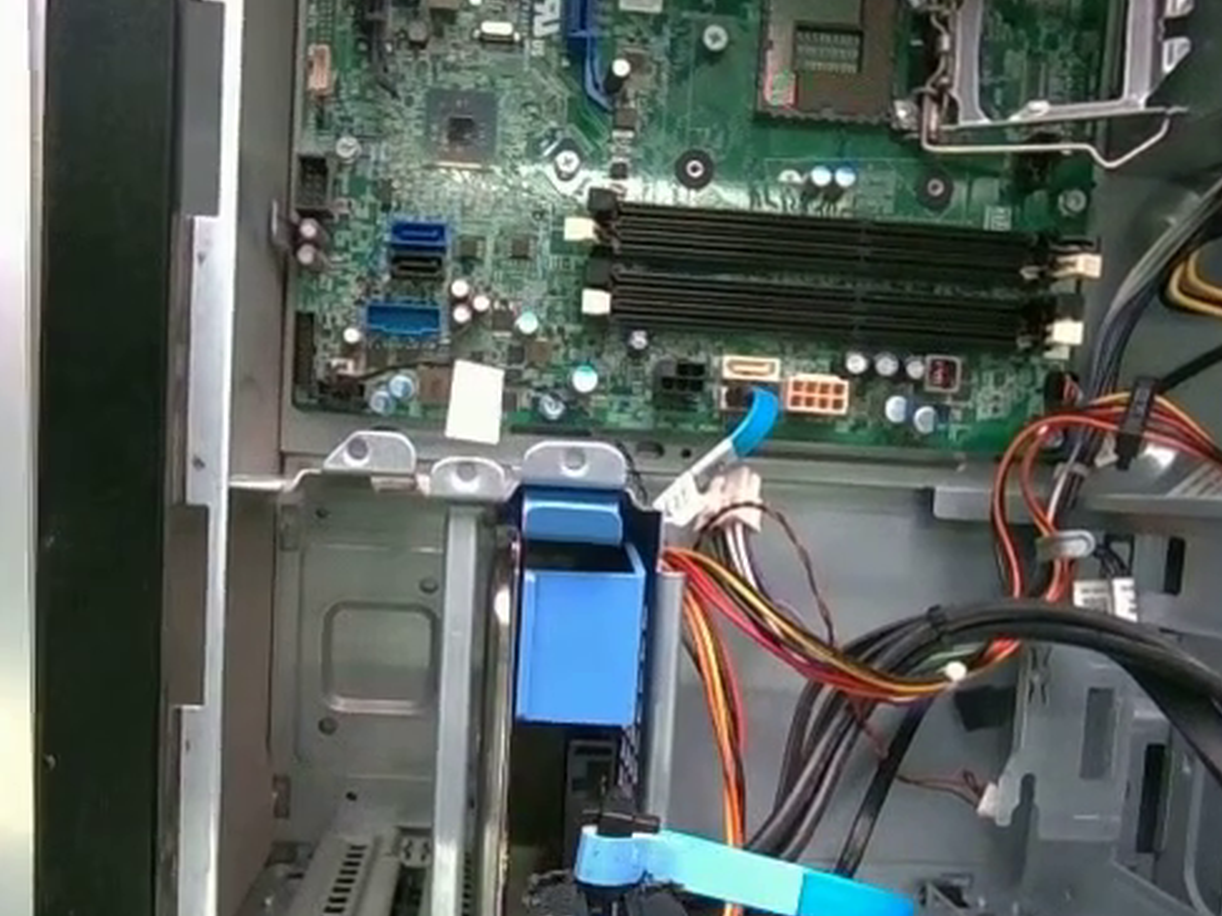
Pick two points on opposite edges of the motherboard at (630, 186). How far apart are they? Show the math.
Actual span ≈ 25.2 cm
Edges: (295, 169), (1090, 210)
Span in pixels = √((1090 - 295)² + (210 - 169)²) = 796 px
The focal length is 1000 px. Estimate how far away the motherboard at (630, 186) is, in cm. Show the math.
Distance = focal length × actual span / span in pixels = 1000 × 25.2 / 796 = 31.7 cm
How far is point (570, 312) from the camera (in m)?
0.313
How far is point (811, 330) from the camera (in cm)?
31.2
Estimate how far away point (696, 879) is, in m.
0.180
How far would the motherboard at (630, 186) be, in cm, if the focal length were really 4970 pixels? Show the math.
Distance = focal length × actual span / span in pixels = 4970 × 25.2 / 796 = 157.3 cm
